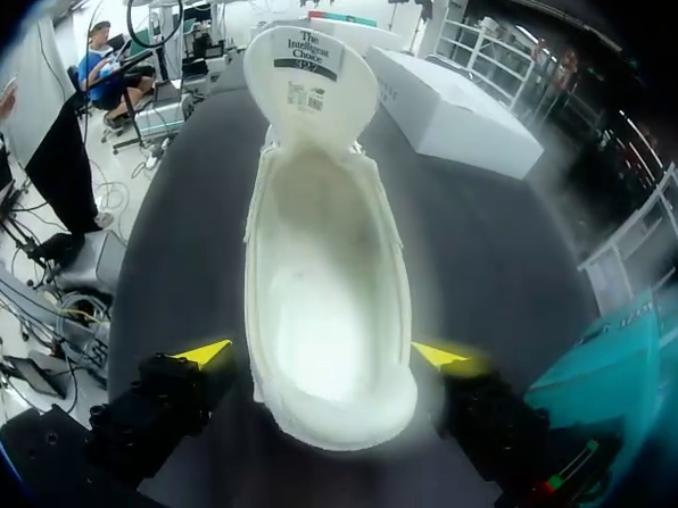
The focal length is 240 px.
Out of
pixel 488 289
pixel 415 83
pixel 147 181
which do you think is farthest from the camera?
pixel 147 181

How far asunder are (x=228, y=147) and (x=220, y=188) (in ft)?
0.27

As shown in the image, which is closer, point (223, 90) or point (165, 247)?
point (165, 247)

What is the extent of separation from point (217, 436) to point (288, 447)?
52 millimetres

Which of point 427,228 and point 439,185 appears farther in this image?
point 439,185

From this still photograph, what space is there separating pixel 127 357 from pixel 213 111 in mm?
392

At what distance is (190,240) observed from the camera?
19.5cm

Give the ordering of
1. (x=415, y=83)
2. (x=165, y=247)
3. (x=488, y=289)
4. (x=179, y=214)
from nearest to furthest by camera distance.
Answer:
(x=165, y=247) < (x=179, y=214) < (x=488, y=289) < (x=415, y=83)

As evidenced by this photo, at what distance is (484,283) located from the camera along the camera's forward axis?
0.23 meters

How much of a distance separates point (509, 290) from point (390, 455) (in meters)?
0.22

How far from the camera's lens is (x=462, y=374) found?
0.07 meters

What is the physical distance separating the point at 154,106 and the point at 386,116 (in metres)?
1.82

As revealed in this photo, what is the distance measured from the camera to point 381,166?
0.29m

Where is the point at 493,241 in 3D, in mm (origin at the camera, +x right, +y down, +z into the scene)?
(201, -17, 267)

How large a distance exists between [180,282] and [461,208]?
0.33 m

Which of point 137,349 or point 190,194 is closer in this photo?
point 137,349

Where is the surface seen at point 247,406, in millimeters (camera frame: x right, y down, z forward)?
(-63, 108, 137)

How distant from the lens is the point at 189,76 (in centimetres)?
144.6

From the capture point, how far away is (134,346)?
0.14 metres

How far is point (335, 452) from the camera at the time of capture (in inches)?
5.08

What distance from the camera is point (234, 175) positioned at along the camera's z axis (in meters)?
0.24

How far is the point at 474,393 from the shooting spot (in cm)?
5.9

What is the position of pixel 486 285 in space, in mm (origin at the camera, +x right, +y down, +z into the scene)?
(163, 34, 228)
